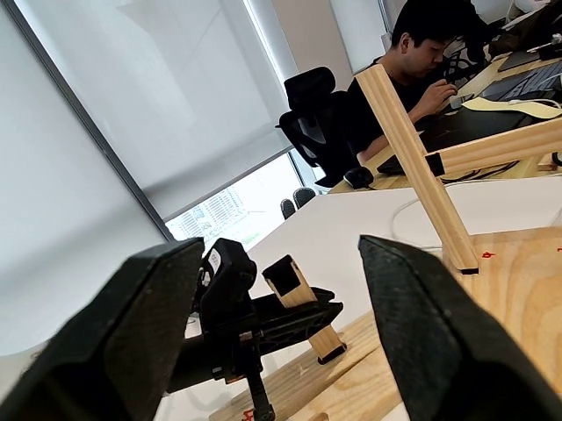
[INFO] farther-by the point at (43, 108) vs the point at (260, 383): 85.6 cm
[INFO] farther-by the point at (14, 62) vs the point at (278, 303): 77.6 cm
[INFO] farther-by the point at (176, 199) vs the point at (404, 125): 113.7 cm
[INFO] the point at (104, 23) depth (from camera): 115.5 cm
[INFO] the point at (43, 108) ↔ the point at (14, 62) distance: 18.7 cm
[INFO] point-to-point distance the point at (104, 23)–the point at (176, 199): 81.7 cm
